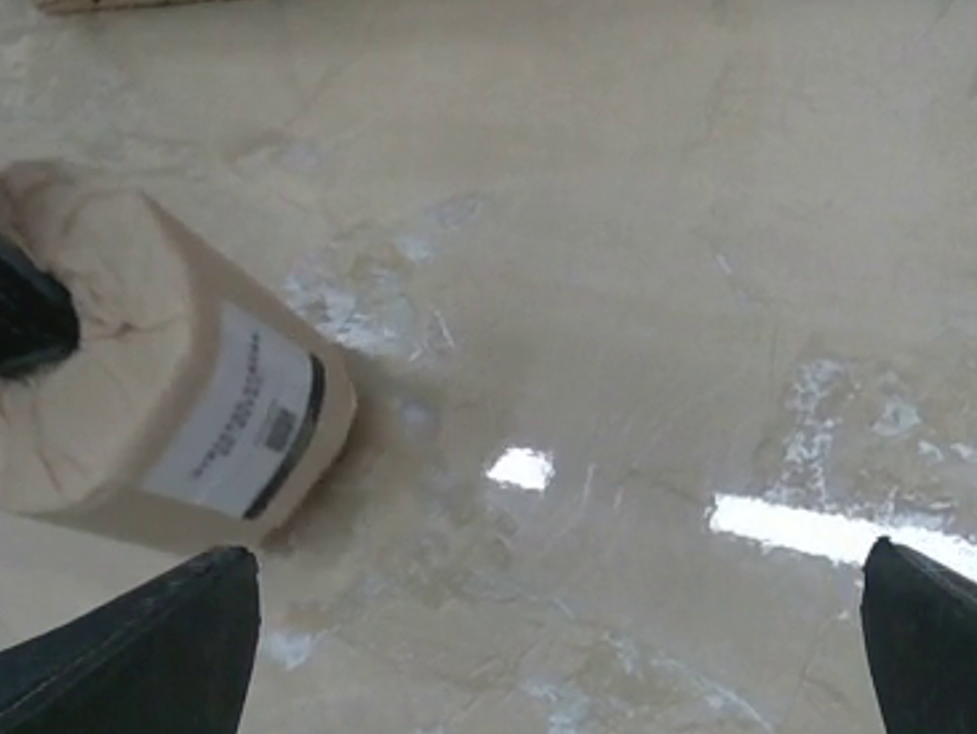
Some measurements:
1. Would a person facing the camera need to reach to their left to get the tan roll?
No.
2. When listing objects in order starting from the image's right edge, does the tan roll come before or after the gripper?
After.
